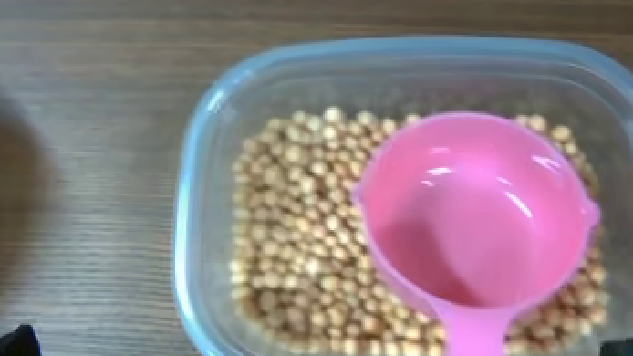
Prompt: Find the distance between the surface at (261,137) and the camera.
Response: Approximately 23 centimetres

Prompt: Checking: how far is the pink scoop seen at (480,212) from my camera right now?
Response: Approximately 22 centimetres

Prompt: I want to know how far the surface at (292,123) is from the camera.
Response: Approximately 23 centimetres

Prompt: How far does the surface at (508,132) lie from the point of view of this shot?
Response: Approximately 21 centimetres

